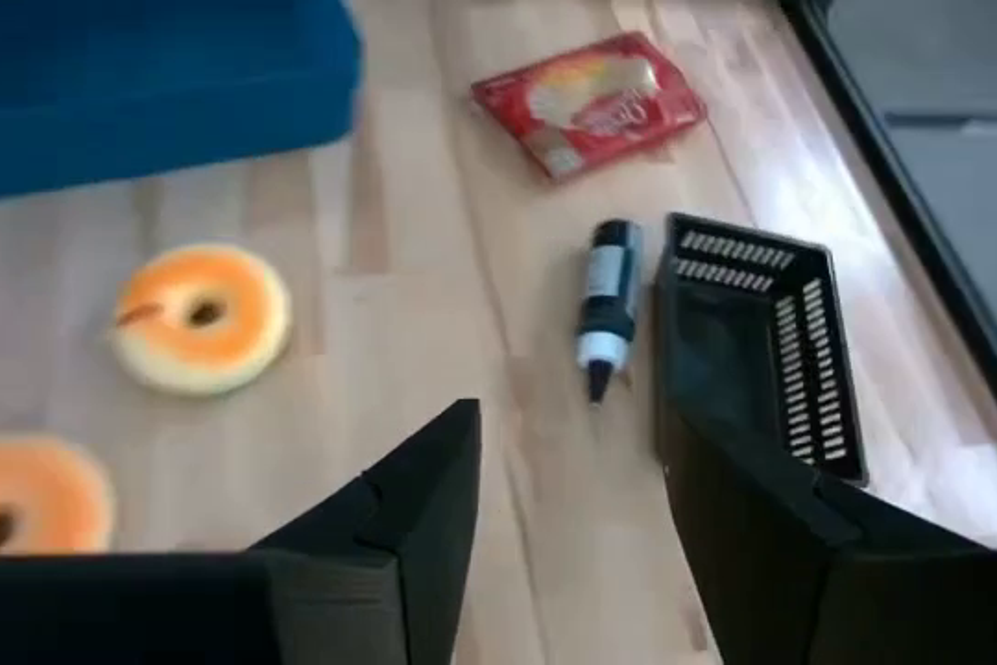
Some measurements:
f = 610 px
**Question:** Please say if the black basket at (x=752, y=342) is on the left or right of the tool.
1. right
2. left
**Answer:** 1. right

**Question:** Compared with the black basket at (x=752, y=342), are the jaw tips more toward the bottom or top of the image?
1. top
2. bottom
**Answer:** 2. bottom

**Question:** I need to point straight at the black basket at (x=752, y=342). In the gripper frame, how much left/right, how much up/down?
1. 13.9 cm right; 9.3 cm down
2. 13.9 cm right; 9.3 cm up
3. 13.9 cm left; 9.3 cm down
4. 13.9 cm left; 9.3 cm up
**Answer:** 1. 13.9 cm right; 9.3 cm down

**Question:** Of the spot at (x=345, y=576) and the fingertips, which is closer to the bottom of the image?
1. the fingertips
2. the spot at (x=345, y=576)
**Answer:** 2. the spot at (x=345, y=576)

